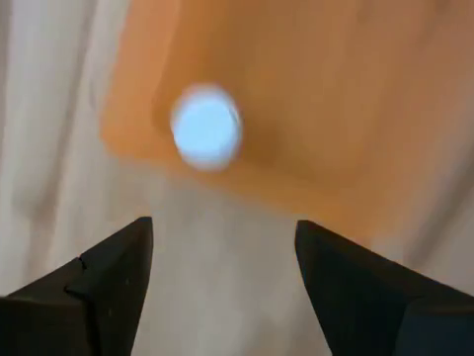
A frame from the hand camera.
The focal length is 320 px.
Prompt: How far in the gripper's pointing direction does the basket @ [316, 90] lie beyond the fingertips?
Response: 13.7 centimeters

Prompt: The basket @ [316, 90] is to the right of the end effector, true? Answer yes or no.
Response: yes

